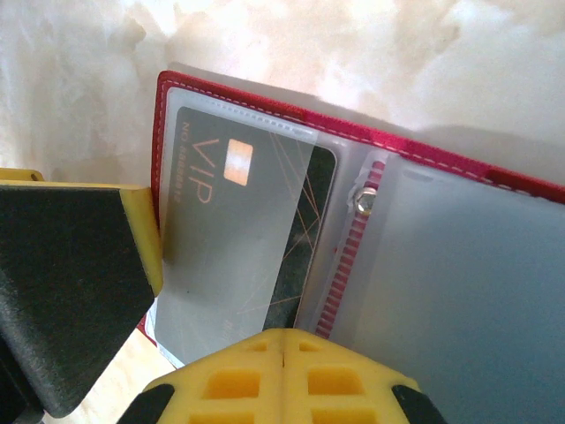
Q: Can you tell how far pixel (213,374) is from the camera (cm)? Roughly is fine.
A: Roughly 7 cm.
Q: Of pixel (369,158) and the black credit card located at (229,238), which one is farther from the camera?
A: The black credit card located at (229,238).
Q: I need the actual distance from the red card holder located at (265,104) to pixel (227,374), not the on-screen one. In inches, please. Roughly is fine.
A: Roughly 3 in.
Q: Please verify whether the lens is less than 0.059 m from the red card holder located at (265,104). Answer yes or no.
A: No.
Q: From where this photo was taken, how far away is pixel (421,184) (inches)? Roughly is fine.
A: Roughly 3 in.
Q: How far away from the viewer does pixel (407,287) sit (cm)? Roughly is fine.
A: Roughly 8 cm.
